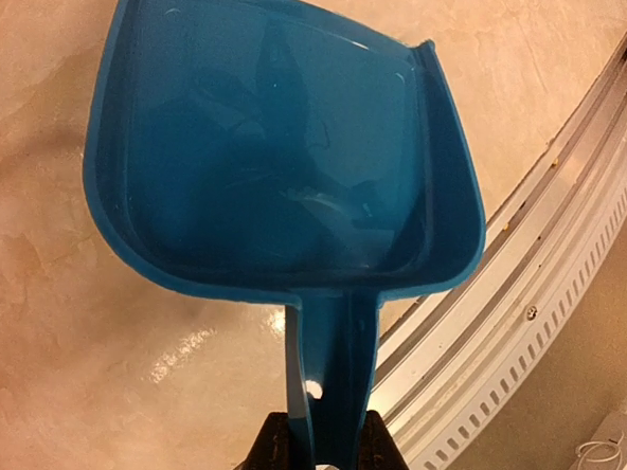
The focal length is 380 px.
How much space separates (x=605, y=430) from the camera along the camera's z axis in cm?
31.2

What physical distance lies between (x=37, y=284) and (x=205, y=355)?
3.08 inches

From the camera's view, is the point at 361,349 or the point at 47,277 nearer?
the point at 361,349

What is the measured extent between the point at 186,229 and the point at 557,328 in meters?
0.28

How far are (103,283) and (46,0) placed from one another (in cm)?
12.2

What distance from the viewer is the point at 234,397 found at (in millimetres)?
158

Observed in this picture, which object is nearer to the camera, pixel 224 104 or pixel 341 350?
pixel 341 350

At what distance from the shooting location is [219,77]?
0.11 metres

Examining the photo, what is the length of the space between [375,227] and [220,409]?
110 mm

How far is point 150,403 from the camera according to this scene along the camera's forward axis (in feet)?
0.47

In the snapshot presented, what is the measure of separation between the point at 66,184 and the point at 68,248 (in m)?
0.03

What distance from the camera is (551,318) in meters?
0.23

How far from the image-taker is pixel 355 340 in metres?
0.09

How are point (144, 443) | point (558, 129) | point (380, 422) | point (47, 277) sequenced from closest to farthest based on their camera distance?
point (380, 422) < point (47, 277) < point (144, 443) < point (558, 129)

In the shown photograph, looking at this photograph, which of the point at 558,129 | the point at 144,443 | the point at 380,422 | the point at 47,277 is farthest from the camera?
the point at 558,129

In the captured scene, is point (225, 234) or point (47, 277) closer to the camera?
point (225, 234)

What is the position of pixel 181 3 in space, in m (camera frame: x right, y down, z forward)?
(-0.044, -0.077, 0.103)

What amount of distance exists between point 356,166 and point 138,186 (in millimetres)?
68

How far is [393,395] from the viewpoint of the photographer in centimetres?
19.1

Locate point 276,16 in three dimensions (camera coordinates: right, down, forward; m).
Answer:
(-0.013, -0.079, 0.119)

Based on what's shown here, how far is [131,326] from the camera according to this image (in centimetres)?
13.8

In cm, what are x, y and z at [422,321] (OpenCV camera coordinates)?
(5.8, 4.6, 19.0)

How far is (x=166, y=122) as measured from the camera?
10.0 centimetres
